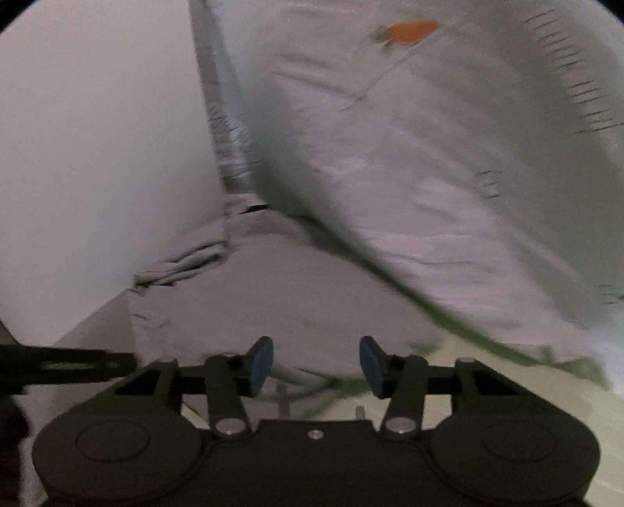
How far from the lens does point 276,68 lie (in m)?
0.273

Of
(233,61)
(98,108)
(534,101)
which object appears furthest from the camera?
(233,61)

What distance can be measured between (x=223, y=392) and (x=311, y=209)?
30.5 centimetres

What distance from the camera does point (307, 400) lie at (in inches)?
8.41

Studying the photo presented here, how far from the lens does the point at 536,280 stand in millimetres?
255

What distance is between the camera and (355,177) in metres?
0.288

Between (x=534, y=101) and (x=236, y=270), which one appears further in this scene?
(x=236, y=270)

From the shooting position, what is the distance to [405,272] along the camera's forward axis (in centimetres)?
29.3

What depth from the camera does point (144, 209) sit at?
315 millimetres

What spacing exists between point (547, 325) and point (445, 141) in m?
0.225

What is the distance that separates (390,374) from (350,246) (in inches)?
10.25

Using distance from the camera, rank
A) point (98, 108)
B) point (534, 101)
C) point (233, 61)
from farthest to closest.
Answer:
point (233, 61)
point (98, 108)
point (534, 101)

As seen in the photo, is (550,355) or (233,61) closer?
(550,355)

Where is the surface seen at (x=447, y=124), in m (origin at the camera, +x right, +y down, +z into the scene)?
(0.130, -0.145, 0.248)

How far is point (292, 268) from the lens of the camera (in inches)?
13.52

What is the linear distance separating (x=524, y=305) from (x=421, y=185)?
0.170m

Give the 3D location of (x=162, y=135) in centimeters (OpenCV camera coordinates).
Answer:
(-19.4, -16.6, 29.7)

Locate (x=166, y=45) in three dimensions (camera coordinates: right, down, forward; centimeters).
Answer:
(-18.8, -27.7, 24.4)

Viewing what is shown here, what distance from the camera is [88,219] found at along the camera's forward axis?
0.856 feet

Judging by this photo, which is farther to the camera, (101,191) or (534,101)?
(101,191)

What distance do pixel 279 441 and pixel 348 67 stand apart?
0.316 m

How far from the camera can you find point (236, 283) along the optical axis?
324 mm

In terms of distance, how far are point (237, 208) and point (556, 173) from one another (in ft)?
1.351
